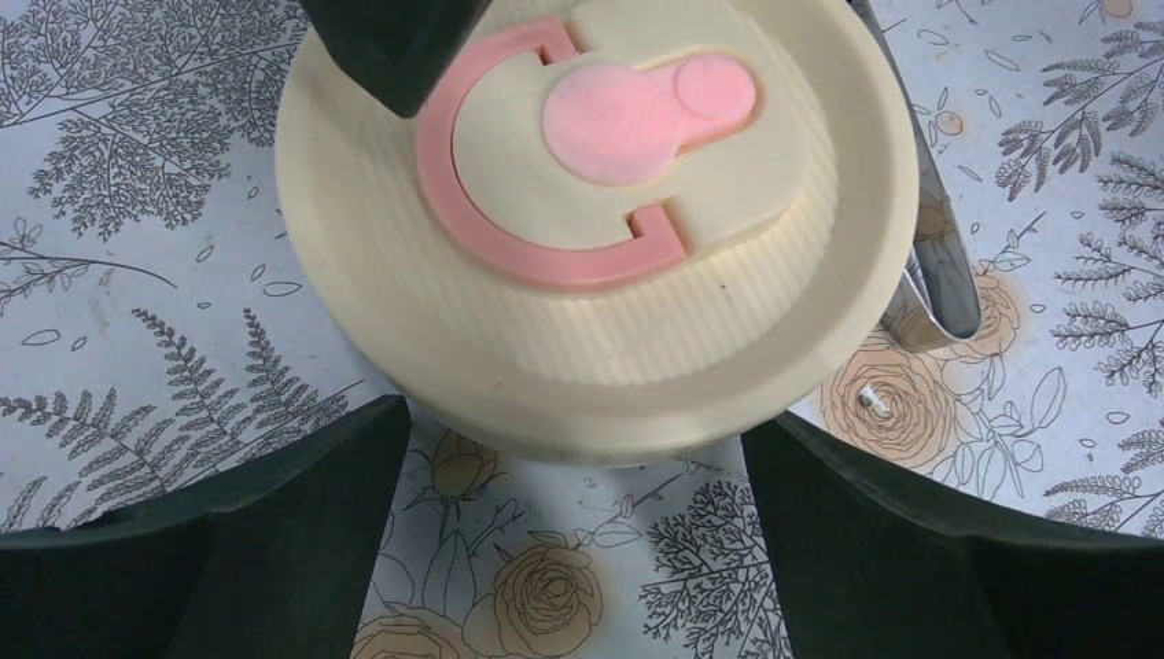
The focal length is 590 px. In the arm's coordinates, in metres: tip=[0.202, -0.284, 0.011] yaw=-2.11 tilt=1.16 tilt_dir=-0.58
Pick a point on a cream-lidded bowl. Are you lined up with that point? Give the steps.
Cream-lidded bowl: at (604, 298)
Spot straight below the gripper: (576, 410)
Offset right in the picture ≈ 0.000 m
Offset up in the picture ≈ 0.010 m
Picture right, in the arm's axes = (cos(yaw), sin(yaw)) = (cos(-2.11), sin(-2.11)) = (-0.513, -0.858)
Picture up, in the arm's axes = (-sin(yaw), cos(yaw)) = (0.858, -0.513)
Move = offset right × picture right + offset up × picture up = 0.000 × (-0.513, -0.858) + 0.010 × (0.858, -0.513) = (0.009, -0.005) m
New position = tip + move = (0.202, -0.284) + (0.009, -0.005) = (0.211, -0.289) m
Distance to move = √(0.009² + (-0.005)²) = 0.010 m
Lined up (within 0.02 m)? 0.010 < 0.02, so yes
